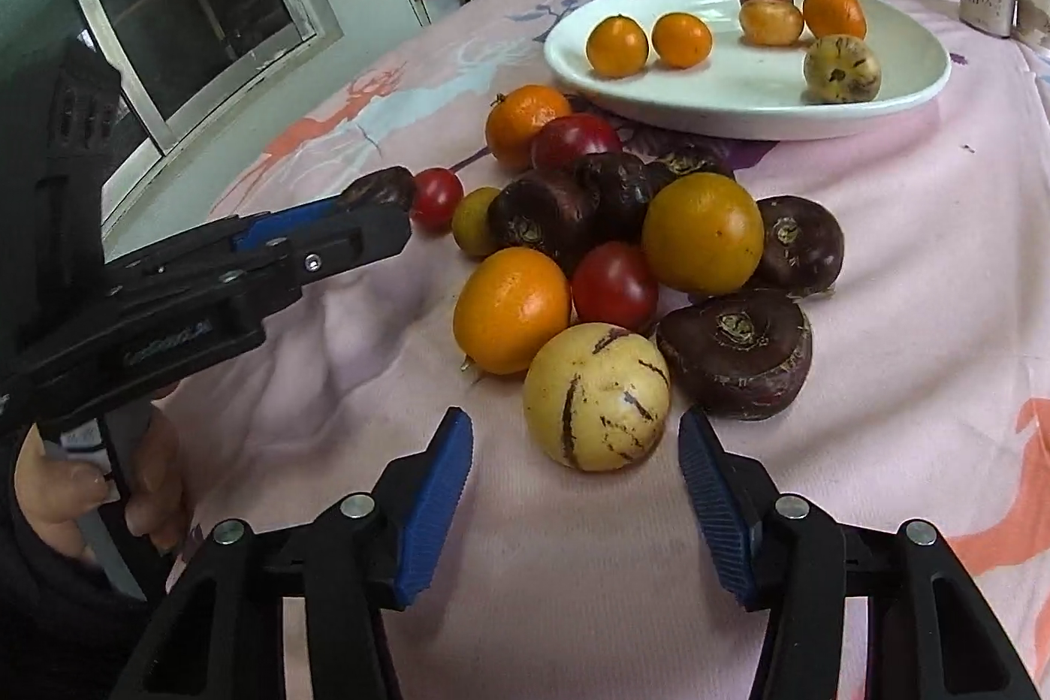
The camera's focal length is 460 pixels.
Input: Grasp planning: width of the speckled yellow fruit at (x=597, y=386), in inches?
Output: Approximately 1.5 inches
Input: Hey, which is nearer the camera, the bright orange at (x=514, y=301) or the speckled yellow fruit at (x=597, y=386)?
Output: The speckled yellow fruit
Input: Measure how far the speckled yellow fruit at (x=597, y=386) and the bright orange at (x=514, y=301) are from each other. (in inches)
Output: Approximately 1.6 inches
